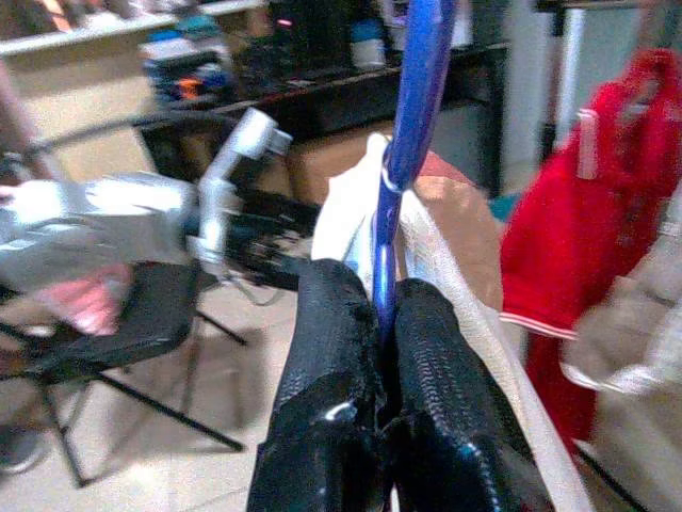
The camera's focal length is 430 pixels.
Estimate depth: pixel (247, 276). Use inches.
12.2
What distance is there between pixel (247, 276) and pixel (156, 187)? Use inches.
3.4
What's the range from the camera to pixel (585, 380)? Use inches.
19.5
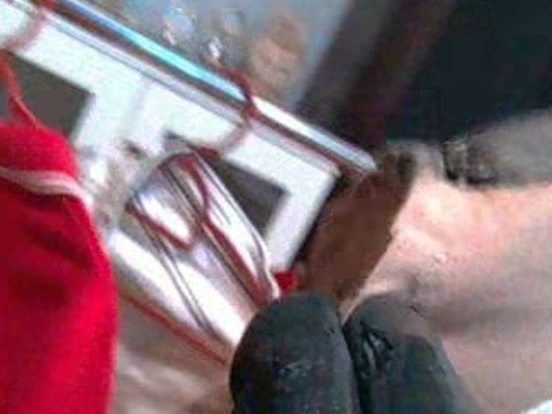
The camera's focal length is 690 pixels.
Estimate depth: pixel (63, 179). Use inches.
16.1
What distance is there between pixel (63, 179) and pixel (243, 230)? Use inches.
6.9
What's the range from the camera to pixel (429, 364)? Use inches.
2.8
